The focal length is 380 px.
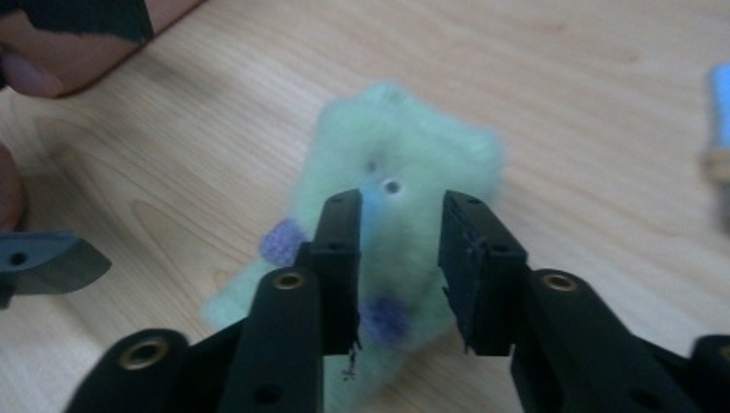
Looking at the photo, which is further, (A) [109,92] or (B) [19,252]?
(A) [109,92]

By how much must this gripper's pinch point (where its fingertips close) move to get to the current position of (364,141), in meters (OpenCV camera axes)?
(-0.009, -0.026, 0.000)

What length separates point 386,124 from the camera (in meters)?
0.112

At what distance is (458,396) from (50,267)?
131mm

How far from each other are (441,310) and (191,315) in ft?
0.350

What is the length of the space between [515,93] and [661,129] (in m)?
0.071

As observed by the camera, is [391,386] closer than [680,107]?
Yes

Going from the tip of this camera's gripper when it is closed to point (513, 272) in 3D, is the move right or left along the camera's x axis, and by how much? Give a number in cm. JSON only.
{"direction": "right", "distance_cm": 1.9}

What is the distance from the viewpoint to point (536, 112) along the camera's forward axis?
7.50 inches

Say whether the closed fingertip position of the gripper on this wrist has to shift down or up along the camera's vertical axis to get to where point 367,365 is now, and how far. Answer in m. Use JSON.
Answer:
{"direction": "down", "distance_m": 0.039}

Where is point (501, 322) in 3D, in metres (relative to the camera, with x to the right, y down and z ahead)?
(0.026, 0.022, 0.071)

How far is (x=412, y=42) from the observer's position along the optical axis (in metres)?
0.218

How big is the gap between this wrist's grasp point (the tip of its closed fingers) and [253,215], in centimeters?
8.5

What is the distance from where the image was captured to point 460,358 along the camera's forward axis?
14.1 cm

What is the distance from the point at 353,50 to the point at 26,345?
0.681 ft

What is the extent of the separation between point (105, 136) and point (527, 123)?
0.722 feet

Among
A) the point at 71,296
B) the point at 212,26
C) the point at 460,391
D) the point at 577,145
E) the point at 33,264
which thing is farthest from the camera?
the point at 212,26

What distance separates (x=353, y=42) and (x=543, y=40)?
4.30 inches

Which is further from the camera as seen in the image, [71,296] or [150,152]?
[150,152]

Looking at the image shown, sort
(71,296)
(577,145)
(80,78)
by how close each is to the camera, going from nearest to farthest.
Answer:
1. (71,296)
2. (577,145)
3. (80,78)

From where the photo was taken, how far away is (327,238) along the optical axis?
2.99 inches

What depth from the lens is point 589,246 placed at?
0.157 metres

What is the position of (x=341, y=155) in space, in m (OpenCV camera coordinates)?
(-0.007, -0.015, 0.114)

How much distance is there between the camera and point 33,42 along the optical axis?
18.2 cm

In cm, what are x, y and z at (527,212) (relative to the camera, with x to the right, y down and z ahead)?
(7.3, 0.3, 16.6)

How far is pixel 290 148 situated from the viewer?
0.617 ft

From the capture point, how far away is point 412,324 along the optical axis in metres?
0.099
